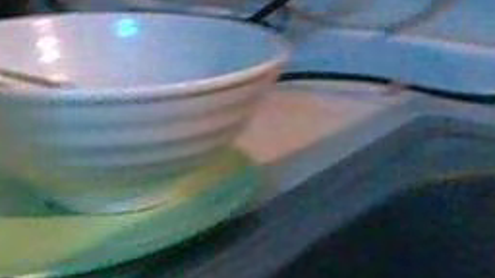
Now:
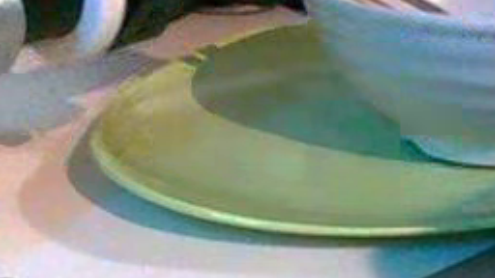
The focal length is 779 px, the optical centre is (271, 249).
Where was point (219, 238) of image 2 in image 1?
out of view
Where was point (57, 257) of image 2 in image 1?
out of view
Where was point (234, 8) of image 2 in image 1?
out of view
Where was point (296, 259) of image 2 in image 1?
out of view
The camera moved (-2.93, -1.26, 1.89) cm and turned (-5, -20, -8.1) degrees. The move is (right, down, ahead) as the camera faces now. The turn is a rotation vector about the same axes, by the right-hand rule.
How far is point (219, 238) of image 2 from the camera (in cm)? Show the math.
Same point in image 1: out of view, so can't triangulate
Estimated depth ≈ 27.3 cm
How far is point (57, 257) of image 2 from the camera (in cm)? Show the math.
Same point in image 1: out of view, so can't triangulate
Estimated depth ≈ 26.7 cm
